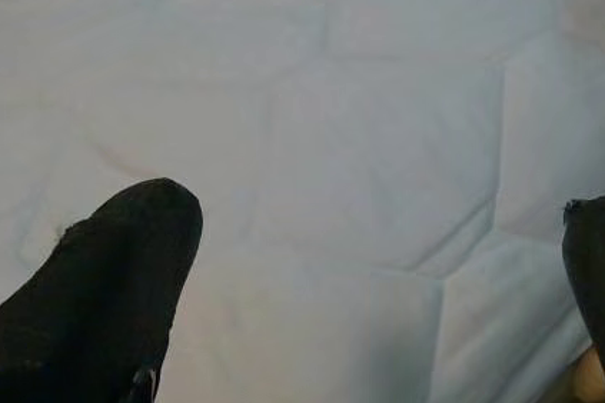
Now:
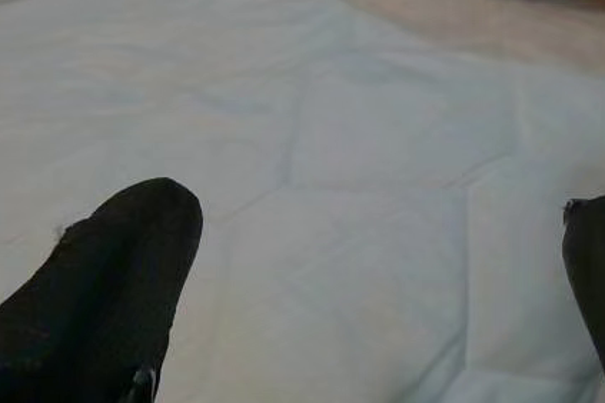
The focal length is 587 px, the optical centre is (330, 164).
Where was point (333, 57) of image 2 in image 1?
out of view
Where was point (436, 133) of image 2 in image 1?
[475, 9]
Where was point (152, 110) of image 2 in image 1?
out of view
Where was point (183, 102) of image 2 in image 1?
out of view
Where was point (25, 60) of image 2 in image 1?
out of view
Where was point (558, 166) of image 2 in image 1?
[595, 44]
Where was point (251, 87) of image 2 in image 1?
out of view
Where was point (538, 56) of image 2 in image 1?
out of view
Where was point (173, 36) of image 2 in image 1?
out of view
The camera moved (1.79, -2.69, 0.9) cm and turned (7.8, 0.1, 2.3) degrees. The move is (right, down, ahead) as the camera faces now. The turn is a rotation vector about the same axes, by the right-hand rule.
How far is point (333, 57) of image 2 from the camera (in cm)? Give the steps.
Match in image 1: out of view, so can't triangulate
Depth ≈ 37.8 cm
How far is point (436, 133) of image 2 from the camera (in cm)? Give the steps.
Match in image 1: (475, 9)
Lens distortion: small
Corrected for the turn = (475, 9) rotated by (-7.8, -0.1, -2.3) degrees = (465, 87)
Disparity in y = 87 - 133 = -46 px
Pixels from centre = 87 - 164 = -77 px
Depth = (focal length * move down - pixels from centre * move ahead) / disparity = (587 * (-2.69) - (-77) * 0.9) / (-46) = (-1579.03 - (-69.3)) / (-46) = -1509.73 / (-46) = 32.8 cm
